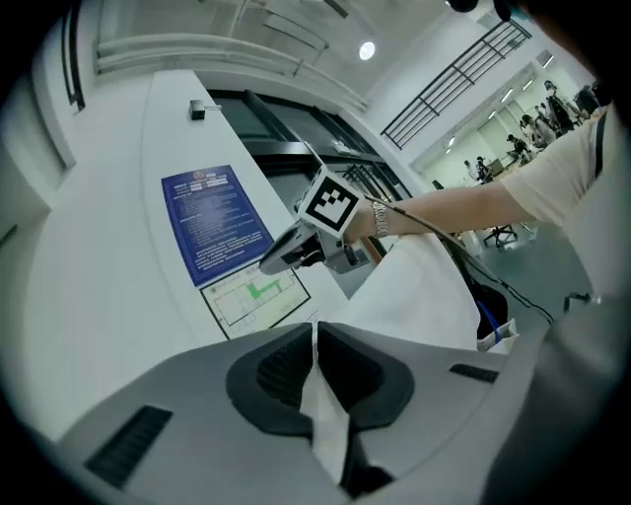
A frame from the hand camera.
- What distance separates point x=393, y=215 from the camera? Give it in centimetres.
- About 23.3 centimetres.
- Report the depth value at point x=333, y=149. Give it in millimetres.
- It's about 1803 millimetres away.
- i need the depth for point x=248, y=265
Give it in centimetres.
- 45.8 centimetres.
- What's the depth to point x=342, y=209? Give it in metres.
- 0.179 metres.
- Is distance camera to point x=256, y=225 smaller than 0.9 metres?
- Yes.
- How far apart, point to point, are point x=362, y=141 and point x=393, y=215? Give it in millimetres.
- I'd say 4197 millimetres.
